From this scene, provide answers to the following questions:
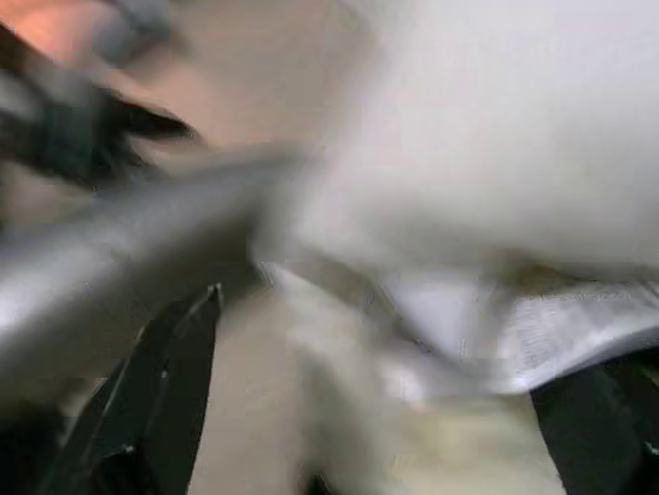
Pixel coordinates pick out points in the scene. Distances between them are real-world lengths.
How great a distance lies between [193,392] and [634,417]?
72mm

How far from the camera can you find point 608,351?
92 millimetres

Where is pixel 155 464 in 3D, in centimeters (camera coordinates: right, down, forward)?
(-2.5, 3.1, 7.0)

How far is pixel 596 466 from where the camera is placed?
0.266 ft

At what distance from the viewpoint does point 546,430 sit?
9.6cm

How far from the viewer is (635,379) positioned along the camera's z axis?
0.08 metres

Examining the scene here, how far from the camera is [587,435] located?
84mm

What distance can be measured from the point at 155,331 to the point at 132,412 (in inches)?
0.75

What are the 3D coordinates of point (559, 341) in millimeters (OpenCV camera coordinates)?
(41, 17, 87)

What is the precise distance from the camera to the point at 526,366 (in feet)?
0.29

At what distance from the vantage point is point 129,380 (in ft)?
0.26

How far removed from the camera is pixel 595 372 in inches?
3.25

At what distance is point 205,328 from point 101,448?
3.6 cm

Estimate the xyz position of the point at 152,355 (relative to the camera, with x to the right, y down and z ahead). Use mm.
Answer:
(-30, 18, 83)

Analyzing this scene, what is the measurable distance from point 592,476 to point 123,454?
0.07 m

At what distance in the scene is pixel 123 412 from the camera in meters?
0.07
